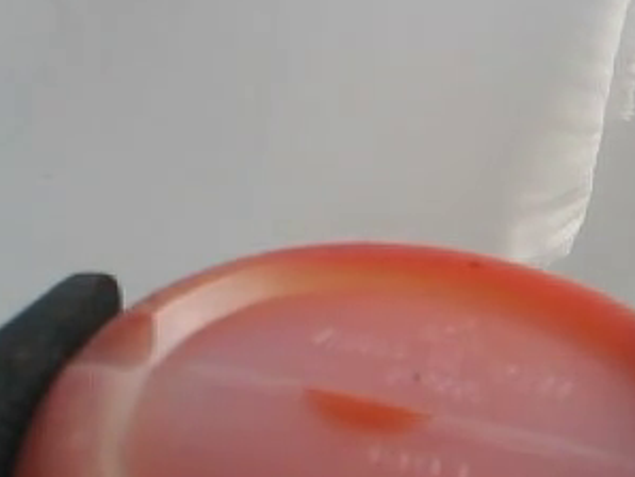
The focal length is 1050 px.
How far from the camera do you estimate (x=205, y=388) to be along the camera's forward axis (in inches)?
3.94

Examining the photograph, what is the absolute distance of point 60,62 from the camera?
41.7cm

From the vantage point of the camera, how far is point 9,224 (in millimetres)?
450

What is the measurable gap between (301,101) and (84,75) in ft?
0.29

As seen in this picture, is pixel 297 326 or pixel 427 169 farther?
pixel 427 169

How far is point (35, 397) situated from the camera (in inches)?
3.99

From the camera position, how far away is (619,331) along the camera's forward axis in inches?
4.36

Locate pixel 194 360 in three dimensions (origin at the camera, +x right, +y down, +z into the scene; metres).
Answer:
(-0.011, 0.011, 0.103)

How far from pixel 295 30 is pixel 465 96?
7.6 centimetres

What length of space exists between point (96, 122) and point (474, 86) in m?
0.15

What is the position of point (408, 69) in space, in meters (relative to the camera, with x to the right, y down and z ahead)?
(0.037, -0.070, 0.431)

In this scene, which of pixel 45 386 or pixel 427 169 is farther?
pixel 427 169

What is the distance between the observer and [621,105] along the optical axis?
0.57 metres

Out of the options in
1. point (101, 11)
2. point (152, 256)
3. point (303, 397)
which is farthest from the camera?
point (152, 256)

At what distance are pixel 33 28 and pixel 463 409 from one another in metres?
0.34

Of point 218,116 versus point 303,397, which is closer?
point 303,397

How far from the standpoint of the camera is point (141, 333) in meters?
0.11

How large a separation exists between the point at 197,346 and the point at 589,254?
546mm

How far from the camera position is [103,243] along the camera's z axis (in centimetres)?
47.1

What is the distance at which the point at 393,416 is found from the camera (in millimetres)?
99

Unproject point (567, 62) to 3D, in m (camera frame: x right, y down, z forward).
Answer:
(0.100, -0.070, 0.409)

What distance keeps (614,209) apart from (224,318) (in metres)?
0.54

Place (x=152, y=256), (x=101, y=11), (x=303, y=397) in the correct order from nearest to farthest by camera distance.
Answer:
(x=303, y=397) < (x=101, y=11) < (x=152, y=256)
